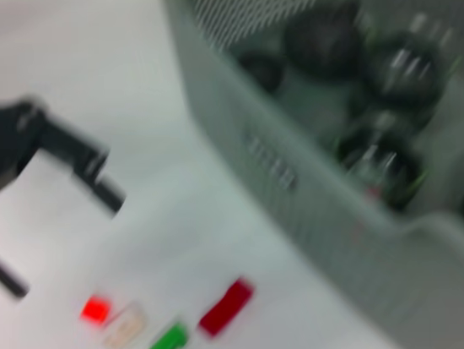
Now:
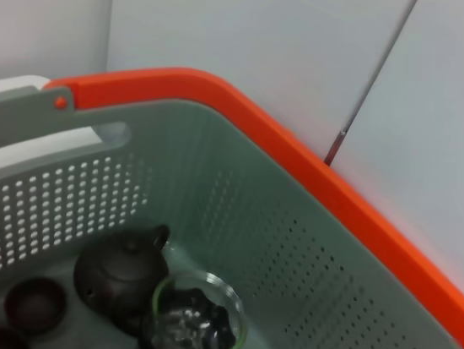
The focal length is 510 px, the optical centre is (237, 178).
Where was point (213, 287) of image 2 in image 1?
[417, 29]
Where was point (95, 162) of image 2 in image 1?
out of view
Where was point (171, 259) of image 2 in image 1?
[364, 28]
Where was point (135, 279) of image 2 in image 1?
[340, 37]
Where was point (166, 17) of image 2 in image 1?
out of view
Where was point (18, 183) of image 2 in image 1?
out of view
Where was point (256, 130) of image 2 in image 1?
out of view
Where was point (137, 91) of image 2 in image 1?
out of view
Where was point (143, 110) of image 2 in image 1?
out of view
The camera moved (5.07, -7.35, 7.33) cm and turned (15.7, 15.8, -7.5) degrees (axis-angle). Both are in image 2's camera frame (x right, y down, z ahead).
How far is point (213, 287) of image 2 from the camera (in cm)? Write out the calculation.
Same point in image 1: (417, 29)
Lens distortion: small
Without the rotation = (417, 29) rotated by (-15.7, -15.8, 7.5) degrees = (273, 191)
Parallax in y = 191 − 287 = -96 px
Pixels from centre = 191 − 178 = 13 px
Depth = (focal length × move down − pixels from centre × move ahead) ÷ parallax = (510 × (-7.35) − 13 × 7.33) ÷ (-96) = (-3748.5 − 95.29) ÷ (-96) = -3843.79 ÷ (-96) = 40.0 cm
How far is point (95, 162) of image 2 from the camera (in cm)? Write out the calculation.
Same point in image 1: out of view, so can't triangulate
Estimated depth ≈ 40.1 cm
